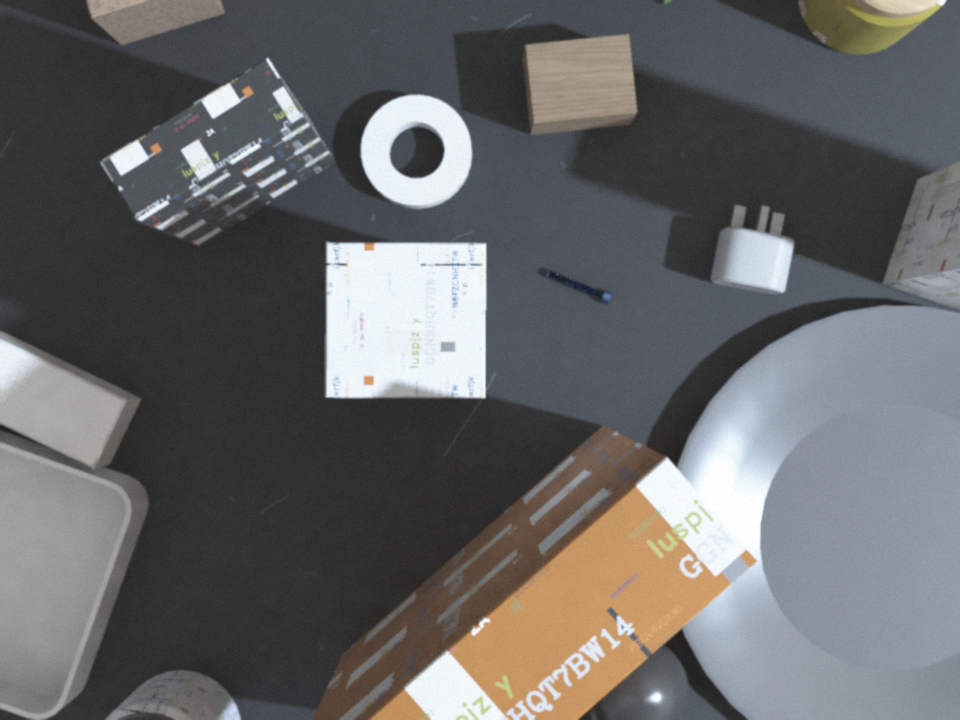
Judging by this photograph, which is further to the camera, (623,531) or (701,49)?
(701,49)

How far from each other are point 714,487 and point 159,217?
1.128ft

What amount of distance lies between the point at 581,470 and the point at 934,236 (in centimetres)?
22.5

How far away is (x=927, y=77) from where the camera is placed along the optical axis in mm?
914

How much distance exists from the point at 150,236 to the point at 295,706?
28.1 centimetres

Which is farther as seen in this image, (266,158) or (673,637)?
(673,637)

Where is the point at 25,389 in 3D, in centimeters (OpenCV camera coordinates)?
(-24.8, 1.6, 87.4)

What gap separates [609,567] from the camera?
23.75 inches

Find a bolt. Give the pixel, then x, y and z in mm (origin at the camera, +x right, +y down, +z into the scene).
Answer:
(582, 287), at (58, -41, 908)

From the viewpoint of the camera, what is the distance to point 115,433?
88.7 cm

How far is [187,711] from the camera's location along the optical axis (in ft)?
2.71

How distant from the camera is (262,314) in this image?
2.996 ft

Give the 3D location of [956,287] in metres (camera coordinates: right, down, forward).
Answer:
(0.247, -0.038, 0.830)

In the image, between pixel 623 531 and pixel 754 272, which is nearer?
pixel 623 531

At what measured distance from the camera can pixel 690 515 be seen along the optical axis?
60.3 centimetres

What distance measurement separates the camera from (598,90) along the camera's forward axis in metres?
0.87

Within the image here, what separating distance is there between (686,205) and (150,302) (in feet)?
1.02

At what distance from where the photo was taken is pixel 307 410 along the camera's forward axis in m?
0.91
